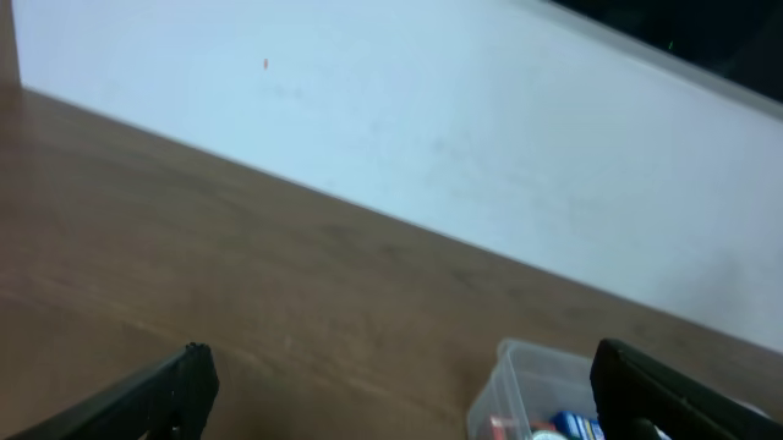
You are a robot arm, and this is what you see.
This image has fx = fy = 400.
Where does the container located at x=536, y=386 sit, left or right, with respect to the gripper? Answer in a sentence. The answer is right.
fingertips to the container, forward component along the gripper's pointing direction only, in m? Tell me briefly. Something like 0.206 m.
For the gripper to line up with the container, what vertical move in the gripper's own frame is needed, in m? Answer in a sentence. That's 0.244 m down, gripper frame.
